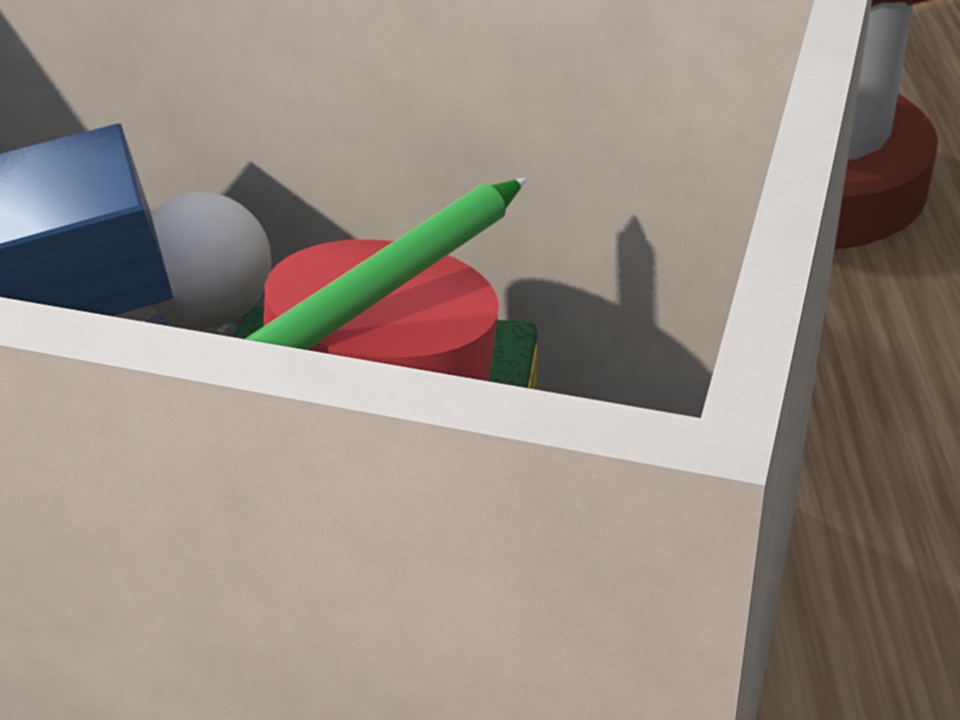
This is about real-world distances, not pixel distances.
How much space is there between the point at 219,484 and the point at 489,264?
0.695 ft

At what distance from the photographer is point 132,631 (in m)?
0.277

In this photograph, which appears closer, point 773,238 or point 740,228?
point 773,238

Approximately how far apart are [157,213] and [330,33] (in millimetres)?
77

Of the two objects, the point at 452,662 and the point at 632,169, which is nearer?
the point at 452,662

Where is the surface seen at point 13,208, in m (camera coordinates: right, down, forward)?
(-0.127, -0.041, 0.362)

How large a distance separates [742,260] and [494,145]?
8.2cm

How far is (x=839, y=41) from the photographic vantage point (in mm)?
288

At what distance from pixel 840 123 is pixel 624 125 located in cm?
12.5

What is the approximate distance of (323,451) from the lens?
0.719ft

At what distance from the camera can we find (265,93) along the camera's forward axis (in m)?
0.415

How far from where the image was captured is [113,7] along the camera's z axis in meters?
0.411

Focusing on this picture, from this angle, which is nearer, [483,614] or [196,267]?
[483,614]

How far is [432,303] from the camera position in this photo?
346 millimetres

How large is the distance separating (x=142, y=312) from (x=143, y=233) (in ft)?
0.475

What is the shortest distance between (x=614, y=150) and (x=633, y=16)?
43 mm

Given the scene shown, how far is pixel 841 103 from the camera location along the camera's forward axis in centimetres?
26.9

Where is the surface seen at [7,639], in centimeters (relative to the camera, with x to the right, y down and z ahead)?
(-10.5, 6.2, 29.6)

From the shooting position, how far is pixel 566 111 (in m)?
0.386

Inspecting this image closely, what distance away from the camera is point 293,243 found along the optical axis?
454mm

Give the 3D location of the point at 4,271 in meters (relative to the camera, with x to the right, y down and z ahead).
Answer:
(-0.127, -0.024, 0.355)
